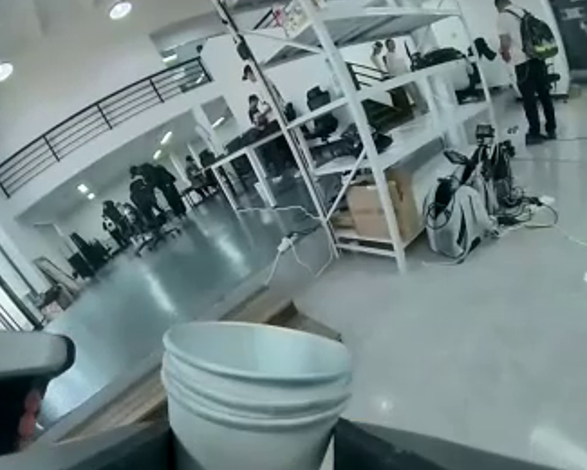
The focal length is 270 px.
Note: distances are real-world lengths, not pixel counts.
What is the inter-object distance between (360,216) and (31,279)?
613.2 centimetres

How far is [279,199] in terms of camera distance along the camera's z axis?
3558mm

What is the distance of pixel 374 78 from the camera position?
18.236 feet

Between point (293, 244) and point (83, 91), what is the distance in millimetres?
6746

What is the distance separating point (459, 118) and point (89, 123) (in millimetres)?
7084

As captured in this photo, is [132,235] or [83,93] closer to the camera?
[132,235]

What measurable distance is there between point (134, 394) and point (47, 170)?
6526 millimetres

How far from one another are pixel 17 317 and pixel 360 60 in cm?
776.0

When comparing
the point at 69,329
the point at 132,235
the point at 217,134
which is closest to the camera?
the point at 69,329

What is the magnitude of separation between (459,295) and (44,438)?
2599mm

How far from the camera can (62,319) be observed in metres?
3.43

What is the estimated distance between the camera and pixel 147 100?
6166mm

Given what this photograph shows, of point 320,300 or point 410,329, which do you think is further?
point 320,300

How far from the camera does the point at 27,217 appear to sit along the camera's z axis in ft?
15.48

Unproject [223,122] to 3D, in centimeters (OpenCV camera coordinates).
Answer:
(-186.2, -318.9, 740.2)

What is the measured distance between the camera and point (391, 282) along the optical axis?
5.369 ft

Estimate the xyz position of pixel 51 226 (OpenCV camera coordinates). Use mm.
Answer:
(-5713, -474, 5117)

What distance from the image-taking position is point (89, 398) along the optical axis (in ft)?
3.79

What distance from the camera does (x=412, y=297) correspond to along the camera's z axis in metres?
1.45

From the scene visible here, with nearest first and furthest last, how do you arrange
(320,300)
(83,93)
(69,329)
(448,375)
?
(448,375) → (320,300) → (69,329) → (83,93)

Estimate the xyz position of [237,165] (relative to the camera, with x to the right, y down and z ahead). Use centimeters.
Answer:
(-124.2, -161.3, 621.8)

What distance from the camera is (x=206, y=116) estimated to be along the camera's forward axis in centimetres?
715.1

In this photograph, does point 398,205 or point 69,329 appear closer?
point 398,205
